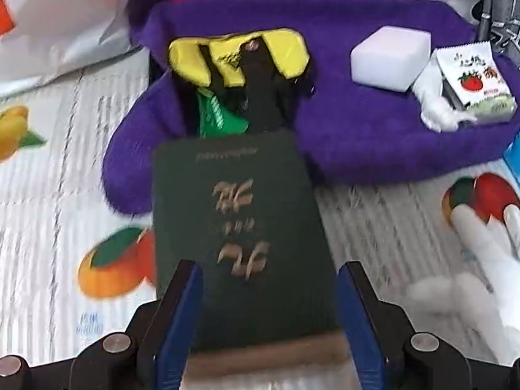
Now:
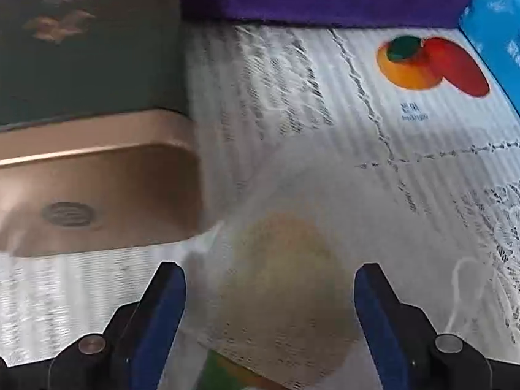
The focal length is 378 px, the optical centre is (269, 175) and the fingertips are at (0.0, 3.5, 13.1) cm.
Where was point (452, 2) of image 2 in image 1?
[500, 142]
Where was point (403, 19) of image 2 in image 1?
[461, 164]
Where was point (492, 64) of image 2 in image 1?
out of view
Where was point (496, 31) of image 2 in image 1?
out of view
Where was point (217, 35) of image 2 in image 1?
[320, 198]
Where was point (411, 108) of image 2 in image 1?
[468, 252]
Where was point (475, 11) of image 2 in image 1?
[518, 148]
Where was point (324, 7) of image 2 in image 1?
[403, 170]
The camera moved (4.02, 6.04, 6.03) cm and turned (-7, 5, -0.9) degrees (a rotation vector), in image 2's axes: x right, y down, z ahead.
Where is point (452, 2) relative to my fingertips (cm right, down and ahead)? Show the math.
Same point in image 1: (500, 142)
Lens distortion: too large to triangulate
Depth by eye ~ 21.5 cm
Right of the camera ~ 12.4 cm
Down from the camera ~ -11.8 cm
From the fingertips = (right, down, depth) - fingertips = (12.4, -11.8, 21.5) - (0.0, 3.5, 13.1) = (12.4, -15.3, 8.4) cm
Between the fingers? no
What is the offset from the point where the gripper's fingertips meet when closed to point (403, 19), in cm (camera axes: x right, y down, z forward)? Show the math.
Same point in image 1: (461, 164)
Lens distortion: too large to triangulate
Depth by eye ~ 21.5 cm
Right of the camera ~ 8.5 cm
Down from the camera ~ -10.0 cm
From the fingertips = (right, down, depth) - fingertips = (8.5, -10.0, 21.5) - (0.0, 3.5, 13.1) = (8.5, -13.5, 8.4) cm
Between the fingers? no
